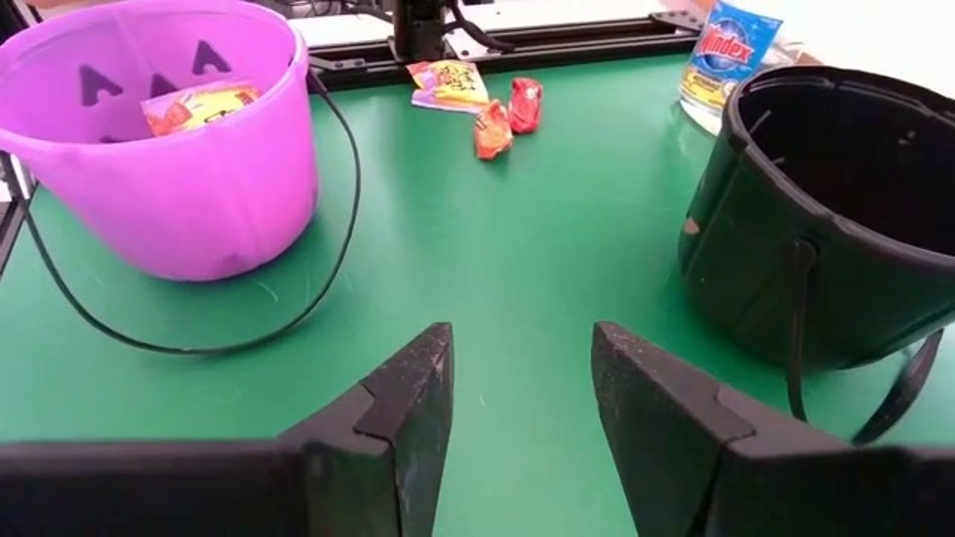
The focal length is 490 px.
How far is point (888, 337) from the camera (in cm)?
25.8
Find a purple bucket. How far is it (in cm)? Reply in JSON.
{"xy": [194, 199], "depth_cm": 26.5}
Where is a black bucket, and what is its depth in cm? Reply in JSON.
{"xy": [816, 240], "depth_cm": 23.2}
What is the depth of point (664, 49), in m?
0.61
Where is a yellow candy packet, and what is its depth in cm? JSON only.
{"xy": [452, 90], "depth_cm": 50.0}
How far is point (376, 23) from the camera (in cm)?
60.4
